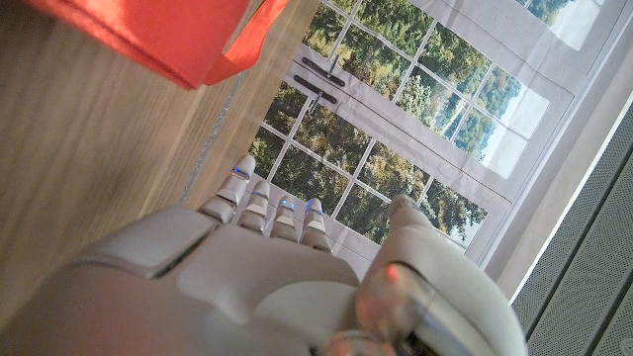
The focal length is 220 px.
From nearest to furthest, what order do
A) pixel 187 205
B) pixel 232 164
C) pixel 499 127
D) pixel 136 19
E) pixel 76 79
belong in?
pixel 136 19 < pixel 76 79 < pixel 187 205 < pixel 232 164 < pixel 499 127

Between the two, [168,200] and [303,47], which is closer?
[168,200]

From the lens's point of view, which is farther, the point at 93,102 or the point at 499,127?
the point at 499,127

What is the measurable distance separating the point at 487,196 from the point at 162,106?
0.776m

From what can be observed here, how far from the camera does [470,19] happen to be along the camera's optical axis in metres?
0.595

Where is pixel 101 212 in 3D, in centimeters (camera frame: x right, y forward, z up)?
(-18.3, 18.4, -2.0)

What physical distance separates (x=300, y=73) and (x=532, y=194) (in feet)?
2.462

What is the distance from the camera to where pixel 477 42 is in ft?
1.973

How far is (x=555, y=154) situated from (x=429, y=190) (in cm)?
39.4

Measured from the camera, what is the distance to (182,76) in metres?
0.061

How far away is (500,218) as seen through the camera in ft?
2.143

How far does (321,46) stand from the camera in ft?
1.881

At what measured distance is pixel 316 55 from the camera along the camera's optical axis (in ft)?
1.882

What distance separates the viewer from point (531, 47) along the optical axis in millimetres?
613

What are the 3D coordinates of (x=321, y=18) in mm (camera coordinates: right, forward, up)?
(4, 570, 400)

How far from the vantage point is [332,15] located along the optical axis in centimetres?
57.1

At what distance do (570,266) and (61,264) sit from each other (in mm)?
1766

